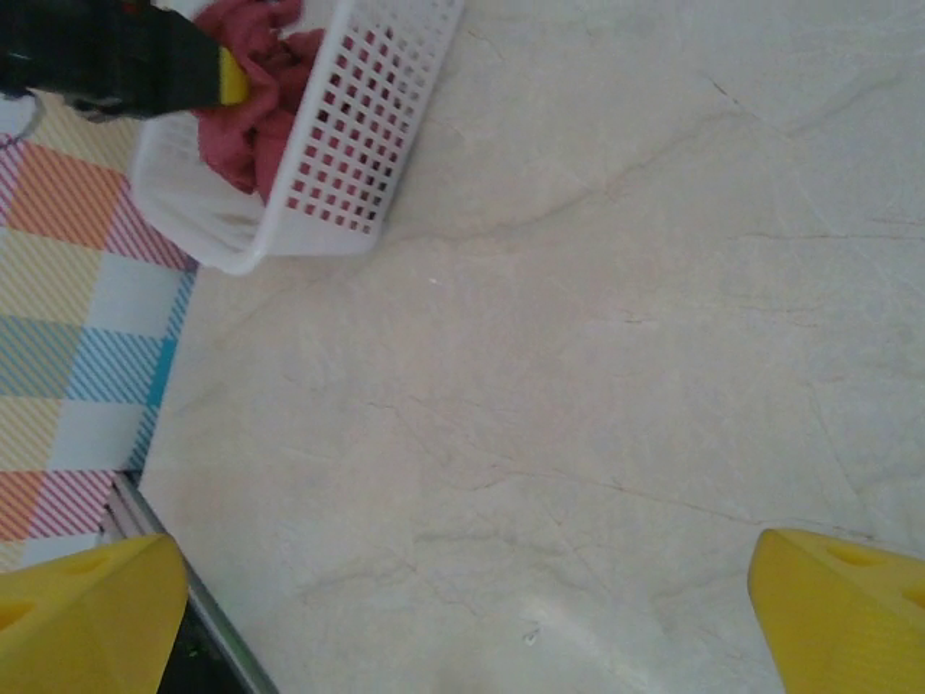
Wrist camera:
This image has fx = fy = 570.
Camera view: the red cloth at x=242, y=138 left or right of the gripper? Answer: left
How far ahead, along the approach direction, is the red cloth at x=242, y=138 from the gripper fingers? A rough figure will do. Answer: 36 centimetres
